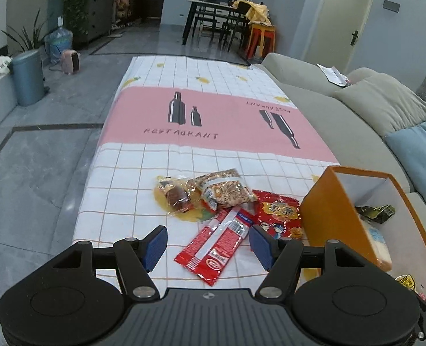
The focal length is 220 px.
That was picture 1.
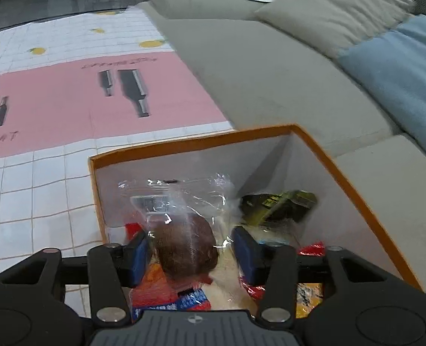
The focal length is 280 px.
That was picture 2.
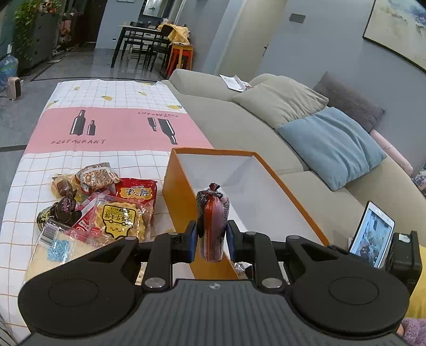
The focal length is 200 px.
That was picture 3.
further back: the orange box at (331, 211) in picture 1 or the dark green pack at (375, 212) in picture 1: dark green pack
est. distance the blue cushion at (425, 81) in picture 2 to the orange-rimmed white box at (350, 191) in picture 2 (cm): 52
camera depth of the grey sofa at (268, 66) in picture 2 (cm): 62
